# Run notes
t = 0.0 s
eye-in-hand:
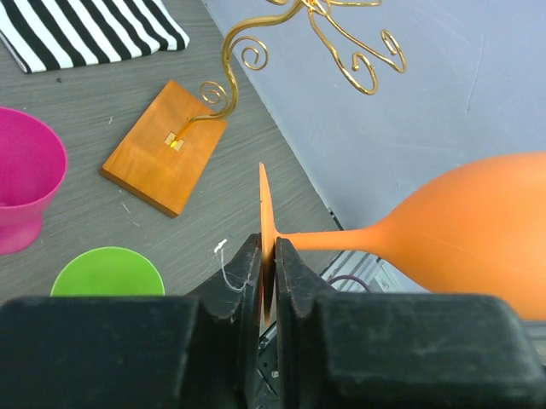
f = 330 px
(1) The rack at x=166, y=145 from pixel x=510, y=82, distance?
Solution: about 21.0 inches
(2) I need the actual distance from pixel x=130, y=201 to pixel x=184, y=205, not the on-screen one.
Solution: about 2.9 inches
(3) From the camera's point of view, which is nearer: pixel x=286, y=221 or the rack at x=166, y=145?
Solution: the rack at x=166, y=145
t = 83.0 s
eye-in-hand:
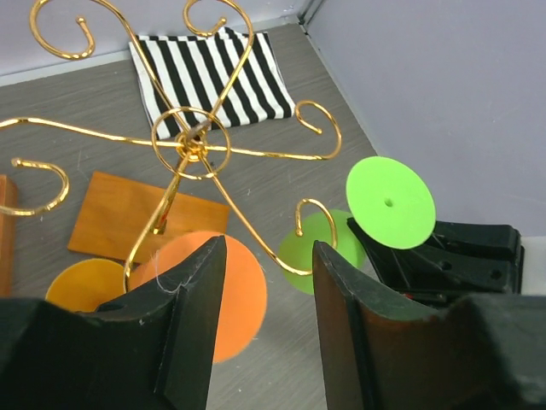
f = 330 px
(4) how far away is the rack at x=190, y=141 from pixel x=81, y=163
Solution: about 14.0 inches
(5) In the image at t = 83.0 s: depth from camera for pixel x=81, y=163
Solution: about 19.9 inches
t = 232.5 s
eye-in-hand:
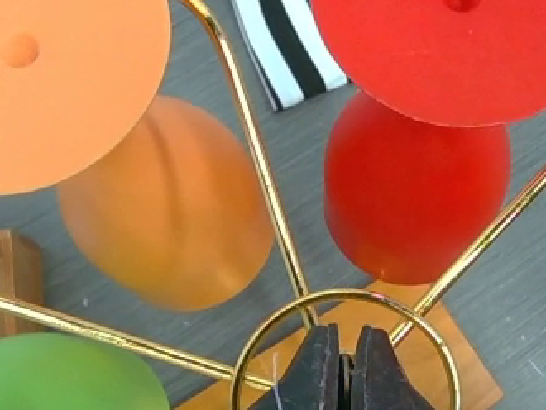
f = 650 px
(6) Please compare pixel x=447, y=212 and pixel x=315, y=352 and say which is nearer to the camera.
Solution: pixel x=315, y=352
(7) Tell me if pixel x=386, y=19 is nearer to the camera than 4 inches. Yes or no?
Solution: no
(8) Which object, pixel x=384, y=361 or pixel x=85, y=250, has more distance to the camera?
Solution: pixel x=85, y=250
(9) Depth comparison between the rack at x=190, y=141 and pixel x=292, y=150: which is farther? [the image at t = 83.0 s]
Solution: pixel x=292, y=150
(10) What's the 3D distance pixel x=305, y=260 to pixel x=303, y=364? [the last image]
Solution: about 14.8 inches
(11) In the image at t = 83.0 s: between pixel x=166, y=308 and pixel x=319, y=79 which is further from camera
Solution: pixel x=319, y=79
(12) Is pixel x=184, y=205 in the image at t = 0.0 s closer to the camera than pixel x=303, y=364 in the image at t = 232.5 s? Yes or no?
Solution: no
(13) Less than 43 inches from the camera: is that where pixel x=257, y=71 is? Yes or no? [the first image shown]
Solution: yes
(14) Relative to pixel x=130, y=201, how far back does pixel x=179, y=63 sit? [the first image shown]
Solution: about 5.7 inches
